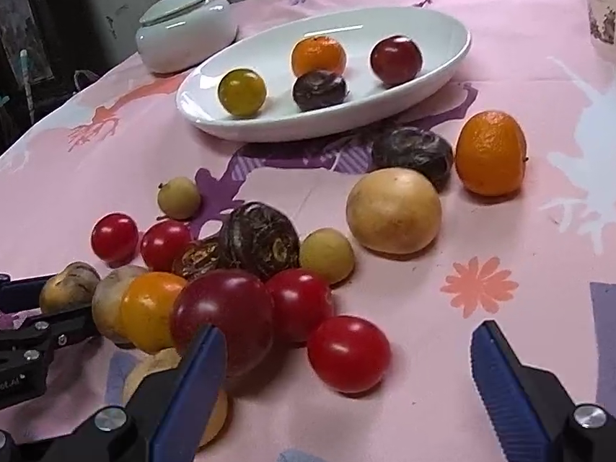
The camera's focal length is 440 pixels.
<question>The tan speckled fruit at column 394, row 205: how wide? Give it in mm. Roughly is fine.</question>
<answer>About 44mm</answer>
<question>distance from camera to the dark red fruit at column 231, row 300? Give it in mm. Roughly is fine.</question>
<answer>About 145mm</answer>
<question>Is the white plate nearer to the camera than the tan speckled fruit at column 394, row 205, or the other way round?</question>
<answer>The tan speckled fruit</answer>
